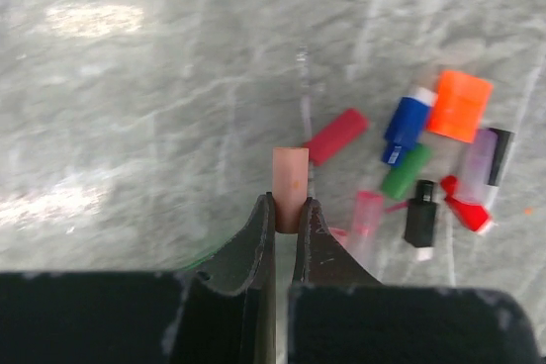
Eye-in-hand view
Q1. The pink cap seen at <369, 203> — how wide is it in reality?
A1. 0.014 metres

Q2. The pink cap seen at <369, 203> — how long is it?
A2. 0.022 metres

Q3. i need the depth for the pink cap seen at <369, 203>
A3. 0.188 metres

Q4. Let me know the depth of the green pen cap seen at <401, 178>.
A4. 0.190 metres

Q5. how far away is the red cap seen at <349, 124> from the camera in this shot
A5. 0.176 metres

